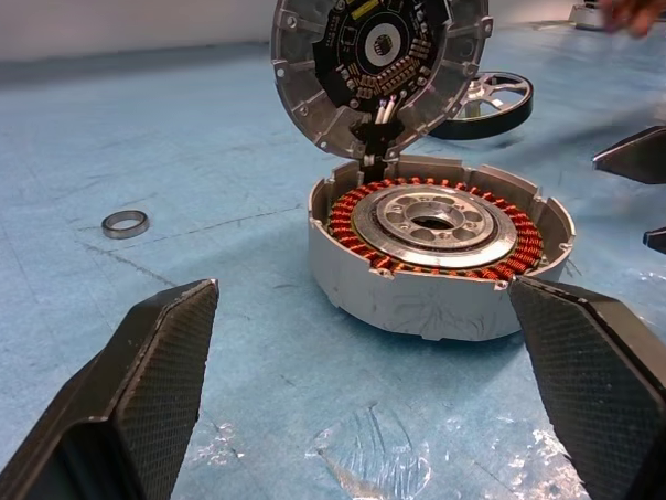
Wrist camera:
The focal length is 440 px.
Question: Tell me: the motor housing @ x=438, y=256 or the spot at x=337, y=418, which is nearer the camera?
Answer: the spot at x=337, y=418

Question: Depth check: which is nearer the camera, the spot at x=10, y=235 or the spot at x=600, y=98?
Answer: the spot at x=10, y=235

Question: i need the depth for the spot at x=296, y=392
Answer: roughly 0.134 metres

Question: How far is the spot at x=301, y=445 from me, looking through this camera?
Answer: roughly 0.119 metres

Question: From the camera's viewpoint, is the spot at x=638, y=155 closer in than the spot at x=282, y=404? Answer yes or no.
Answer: no

